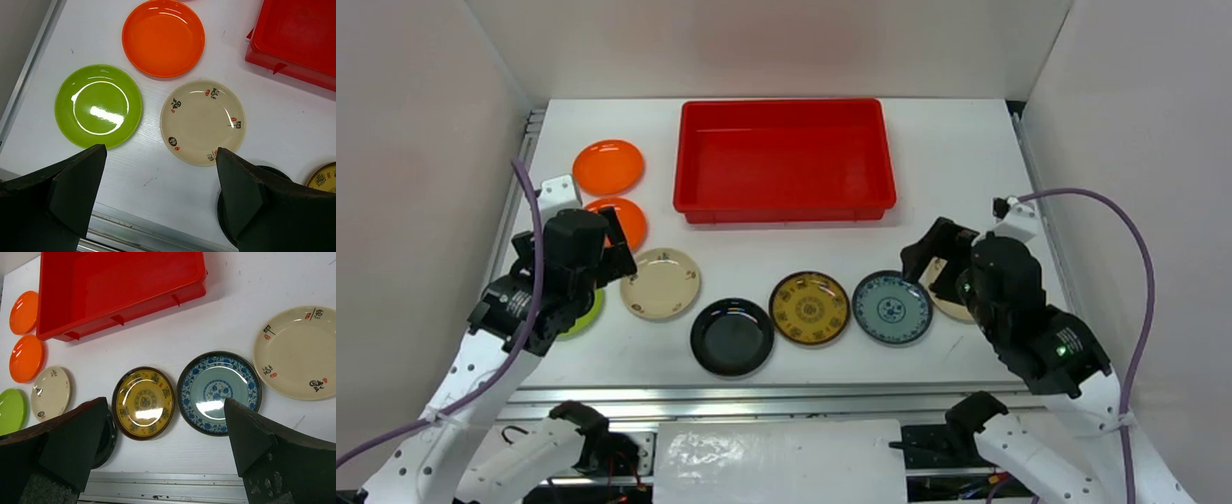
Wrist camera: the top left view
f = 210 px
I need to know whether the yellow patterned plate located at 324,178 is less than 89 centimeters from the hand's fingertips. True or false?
true
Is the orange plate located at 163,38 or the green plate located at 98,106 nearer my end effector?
green plate
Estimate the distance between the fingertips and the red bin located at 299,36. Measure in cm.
40.7
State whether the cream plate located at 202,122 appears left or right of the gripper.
right
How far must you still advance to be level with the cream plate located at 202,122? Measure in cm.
16.2
